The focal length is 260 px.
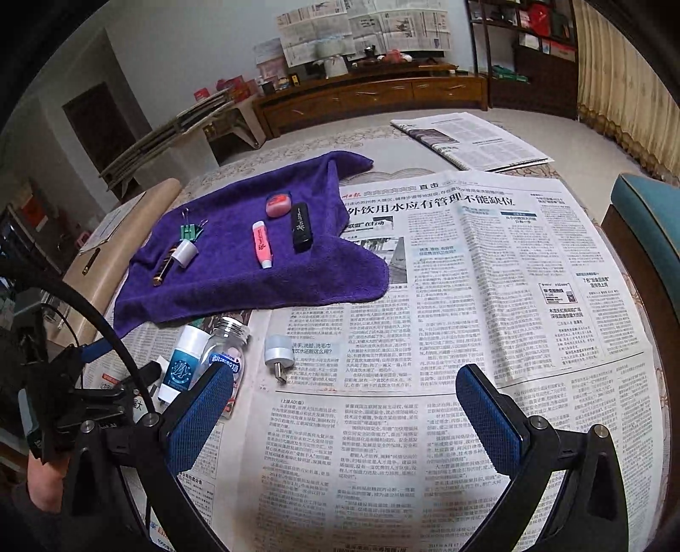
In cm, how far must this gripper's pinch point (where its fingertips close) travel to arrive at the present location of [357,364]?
6.7

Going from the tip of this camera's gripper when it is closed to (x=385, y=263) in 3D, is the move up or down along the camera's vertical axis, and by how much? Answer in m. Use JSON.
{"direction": "up", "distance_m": 0.060}

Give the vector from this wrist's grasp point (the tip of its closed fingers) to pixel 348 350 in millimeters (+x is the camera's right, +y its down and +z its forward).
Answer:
(1, 11, 73)

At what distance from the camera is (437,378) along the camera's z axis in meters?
0.171

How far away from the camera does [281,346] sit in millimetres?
194

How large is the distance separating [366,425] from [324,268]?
0.128 metres

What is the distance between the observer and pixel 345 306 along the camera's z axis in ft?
0.743

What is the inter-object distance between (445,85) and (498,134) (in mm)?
1684

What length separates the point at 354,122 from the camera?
65.57 inches

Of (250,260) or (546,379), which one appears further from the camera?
(250,260)

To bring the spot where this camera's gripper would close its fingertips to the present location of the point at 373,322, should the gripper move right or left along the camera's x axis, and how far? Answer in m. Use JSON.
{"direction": "right", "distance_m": 0.022}

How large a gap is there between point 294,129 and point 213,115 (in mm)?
793

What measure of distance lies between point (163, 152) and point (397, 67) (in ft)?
5.435

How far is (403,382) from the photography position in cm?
17.6

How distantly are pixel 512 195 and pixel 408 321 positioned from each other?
0.219 metres

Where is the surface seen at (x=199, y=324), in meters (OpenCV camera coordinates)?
(-0.159, 0.038, 0.255)

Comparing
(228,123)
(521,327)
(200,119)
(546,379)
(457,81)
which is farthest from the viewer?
(228,123)

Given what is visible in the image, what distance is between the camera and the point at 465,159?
319 mm

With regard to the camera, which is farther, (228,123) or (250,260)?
(228,123)

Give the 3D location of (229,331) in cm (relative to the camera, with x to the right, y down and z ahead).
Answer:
(-9.7, 3.5, 20.5)

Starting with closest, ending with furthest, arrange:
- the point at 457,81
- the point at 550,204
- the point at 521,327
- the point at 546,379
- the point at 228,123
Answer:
the point at 546,379 < the point at 521,327 < the point at 550,204 < the point at 457,81 < the point at 228,123

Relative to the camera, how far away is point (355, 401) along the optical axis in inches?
6.94

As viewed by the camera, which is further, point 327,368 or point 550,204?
point 550,204

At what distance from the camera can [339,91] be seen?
1546 millimetres

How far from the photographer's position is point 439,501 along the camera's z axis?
119 mm

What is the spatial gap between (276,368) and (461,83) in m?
2.202

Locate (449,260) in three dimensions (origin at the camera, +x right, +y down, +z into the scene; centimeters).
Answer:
(9.7, -2.7, 22.9)
